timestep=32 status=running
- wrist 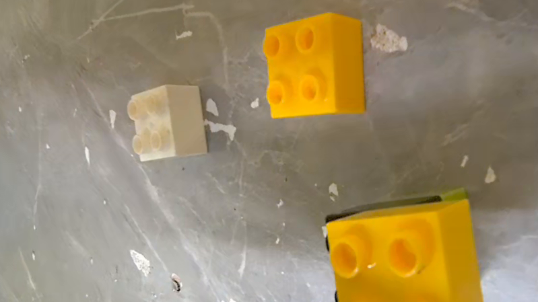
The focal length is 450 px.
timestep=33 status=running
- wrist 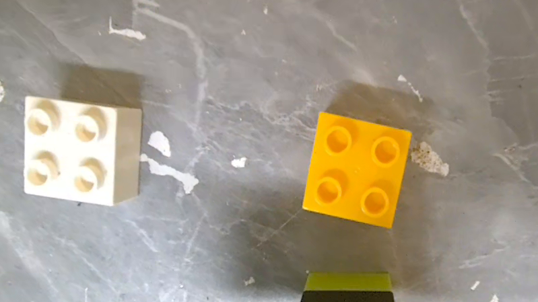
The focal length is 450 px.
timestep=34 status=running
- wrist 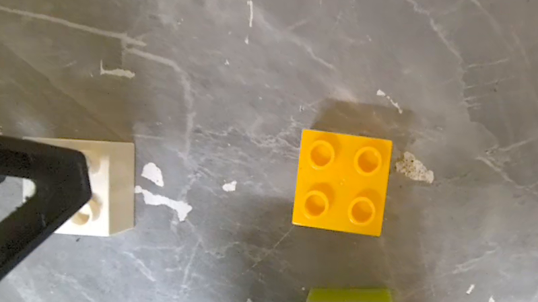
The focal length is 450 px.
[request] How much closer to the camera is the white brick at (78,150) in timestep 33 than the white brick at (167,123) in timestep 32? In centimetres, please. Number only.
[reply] 7.8
